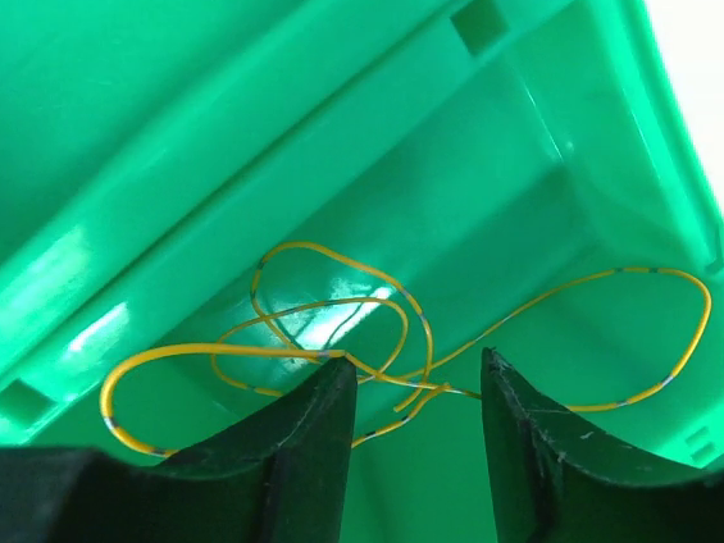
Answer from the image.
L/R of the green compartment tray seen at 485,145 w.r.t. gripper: right
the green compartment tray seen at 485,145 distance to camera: 156 mm
